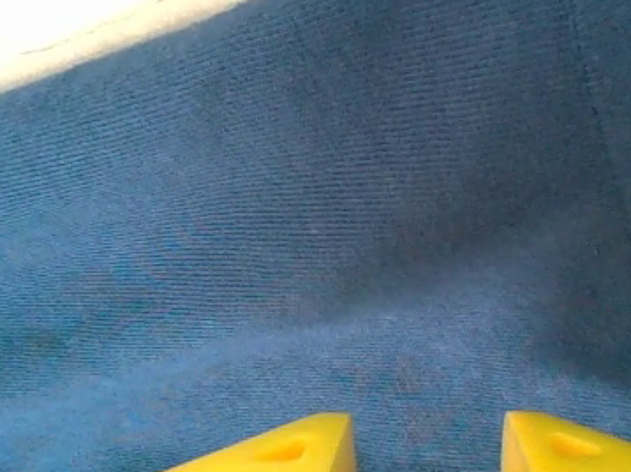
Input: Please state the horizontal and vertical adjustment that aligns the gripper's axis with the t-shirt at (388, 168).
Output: left 0.2 inches, then up 1.4 inches
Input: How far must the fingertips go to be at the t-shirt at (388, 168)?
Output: 1.5 inches
